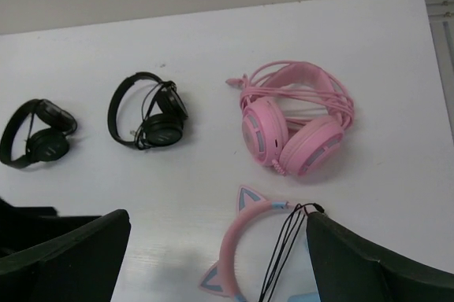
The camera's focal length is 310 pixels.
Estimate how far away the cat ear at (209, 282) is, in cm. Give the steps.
Physical span: about 3.3 cm
Edges: (198, 286), (219, 280)
Span in the image = sqrt((219 - 198)^2 + (286 - 280)^2) = 22 px
Depth = focal length * physical span / span in the image = 310 * 3.3 / 22 = 46.5 cm
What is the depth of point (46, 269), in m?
0.083
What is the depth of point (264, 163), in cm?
48.3
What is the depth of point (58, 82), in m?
0.695
